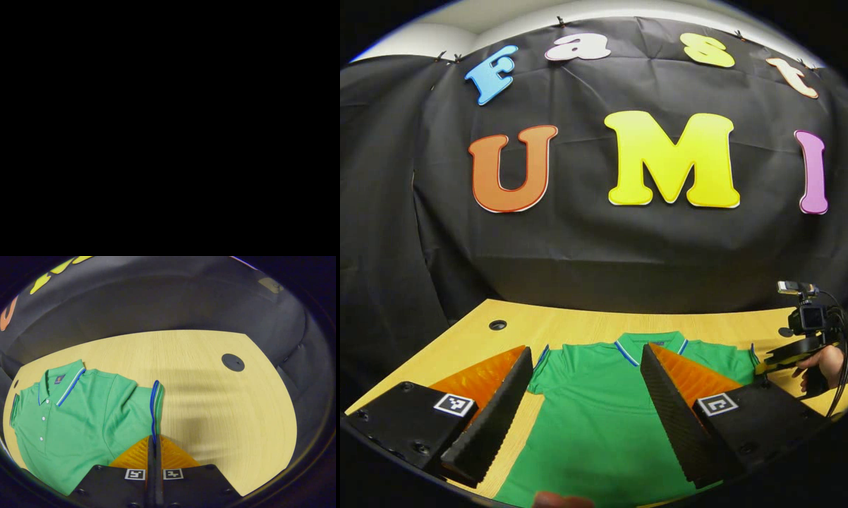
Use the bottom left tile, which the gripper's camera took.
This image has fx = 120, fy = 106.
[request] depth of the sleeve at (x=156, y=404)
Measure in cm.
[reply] I'd say 17 cm.
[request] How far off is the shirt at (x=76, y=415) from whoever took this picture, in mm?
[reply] The shirt at (x=76, y=415) sits about 149 mm away.
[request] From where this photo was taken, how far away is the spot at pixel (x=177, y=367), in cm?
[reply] Approximately 22 cm.
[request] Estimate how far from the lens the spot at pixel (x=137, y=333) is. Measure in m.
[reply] 0.30 m, roughly.
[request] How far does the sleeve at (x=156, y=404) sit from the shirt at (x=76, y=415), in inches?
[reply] Approximately 6 in.
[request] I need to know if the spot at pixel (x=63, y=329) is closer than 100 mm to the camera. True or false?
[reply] false
